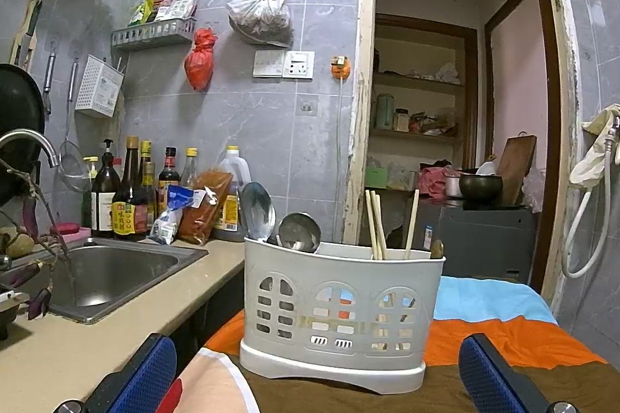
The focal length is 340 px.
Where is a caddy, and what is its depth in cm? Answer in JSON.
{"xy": [343, 309], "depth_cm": 28.9}
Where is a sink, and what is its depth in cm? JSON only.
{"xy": [111, 270], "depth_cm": 73.0}
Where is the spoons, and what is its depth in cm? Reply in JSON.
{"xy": [259, 212], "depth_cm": 31.8}
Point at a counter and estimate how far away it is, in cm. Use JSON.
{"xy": [32, 365], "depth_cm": 23.7}
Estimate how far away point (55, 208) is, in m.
0.72
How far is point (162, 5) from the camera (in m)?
0.79
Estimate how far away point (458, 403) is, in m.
0.27
